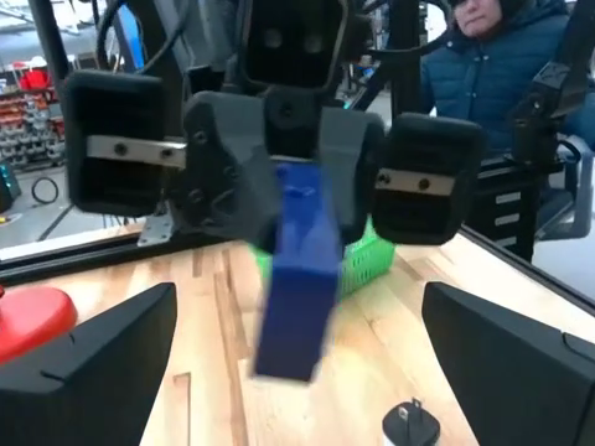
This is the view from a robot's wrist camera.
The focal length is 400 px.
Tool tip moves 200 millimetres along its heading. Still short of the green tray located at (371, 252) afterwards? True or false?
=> true
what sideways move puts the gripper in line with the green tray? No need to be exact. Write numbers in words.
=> one hundred five millimetres right
